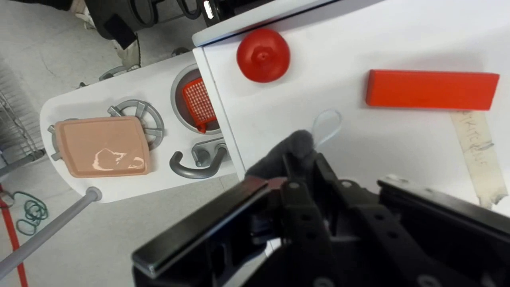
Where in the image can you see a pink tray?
column 101, row 148
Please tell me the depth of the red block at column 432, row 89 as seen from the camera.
23.0 centimeters.
